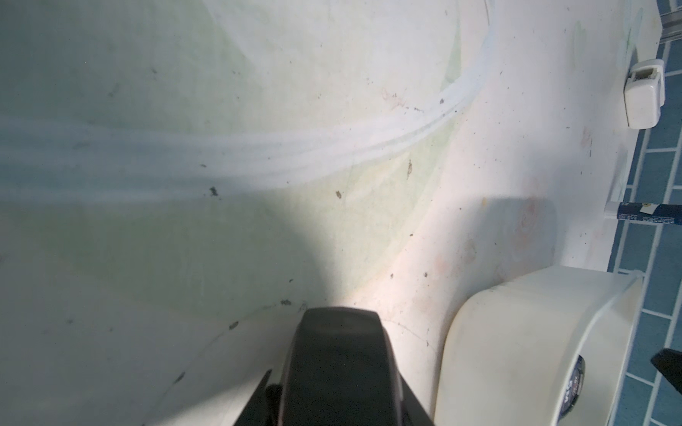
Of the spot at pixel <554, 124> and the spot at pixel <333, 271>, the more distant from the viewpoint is the spot at pixel <554, 124>.
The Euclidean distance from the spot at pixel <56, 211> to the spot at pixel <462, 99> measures 7.1 in.
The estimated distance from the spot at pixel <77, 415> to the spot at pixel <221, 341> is 1.6 in.
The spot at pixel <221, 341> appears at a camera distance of 3.5 in.
